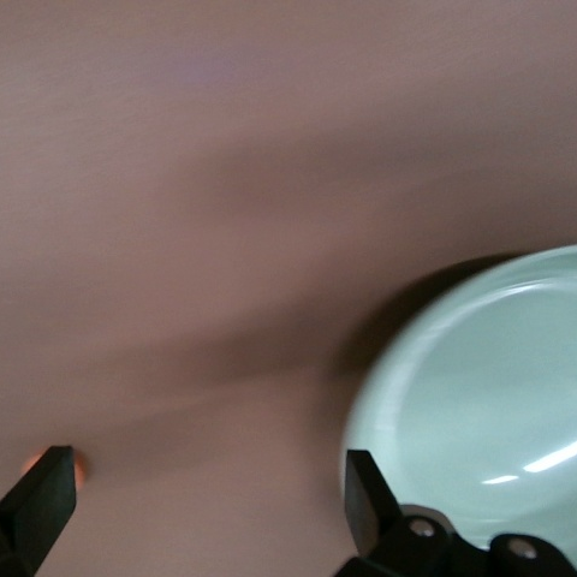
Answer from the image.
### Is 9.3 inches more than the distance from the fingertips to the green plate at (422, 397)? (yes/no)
yes

